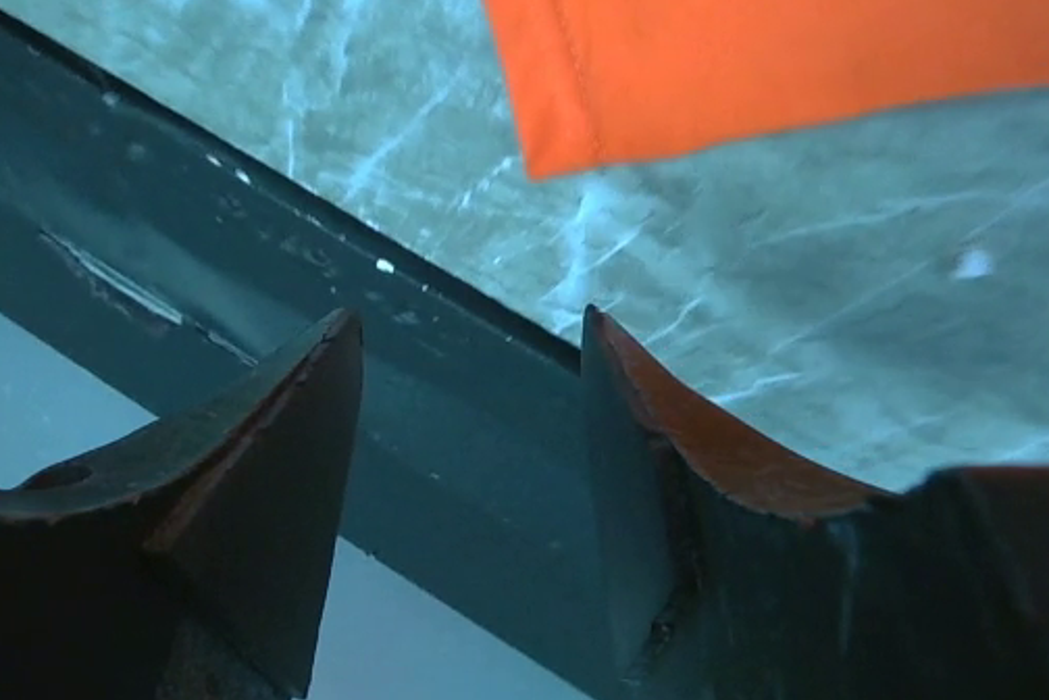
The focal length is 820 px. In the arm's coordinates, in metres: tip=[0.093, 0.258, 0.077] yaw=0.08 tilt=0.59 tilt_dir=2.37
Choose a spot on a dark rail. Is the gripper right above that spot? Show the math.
Dark rail: at (234, 257)
Where the gripper would land: (592, 193)
Gap right in the picture ≈ -0.116 m
Gap up in the picture ≈ -0.039 m
Picture right, in the arm's axes = (cos(yaw), sin(yaw)) = (cos(0.08), sin(0.08)) = (0.997, 0.080)
Picture up, in the arm's axes = (-sin(yaw), cos(yaw)) = (-0.080, 0.997)
Move = gap right × picture right + gap up × picture up = -0.116 × (0.997, 0.080) + (-0.039) × (-0.080, 0.997) = (-0.113, -0.048) m
New position = tip + move = (0.093, 0.258) + (-0.113, -0.048) = (-0.020, 0.210) m
Length of the move = √((-0.113)² + (-0.048)²) = 0.123 m
Lined up (within 0.02 m)? 0.123 ≥ 0.02, so no
